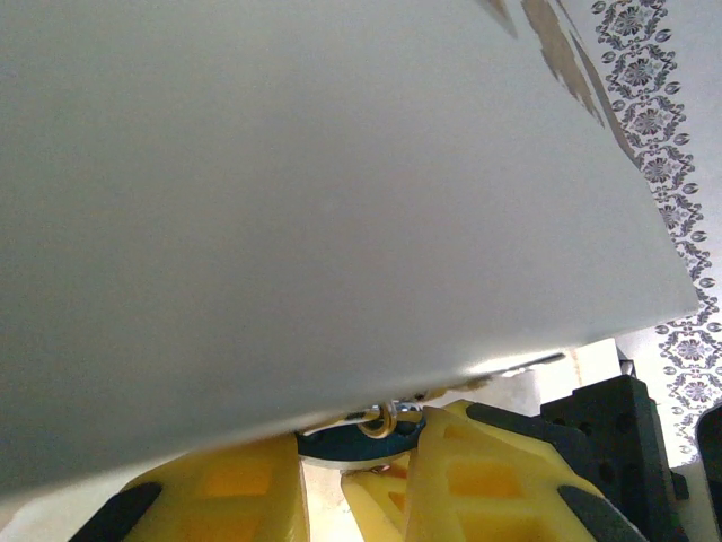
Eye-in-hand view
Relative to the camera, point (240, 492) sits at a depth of 3 in.
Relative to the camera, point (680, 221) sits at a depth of 21 in.
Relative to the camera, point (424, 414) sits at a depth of 3 in.
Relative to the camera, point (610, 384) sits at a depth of 6 in.
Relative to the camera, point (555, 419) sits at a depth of 7 in.
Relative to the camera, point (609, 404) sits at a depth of 6 in.
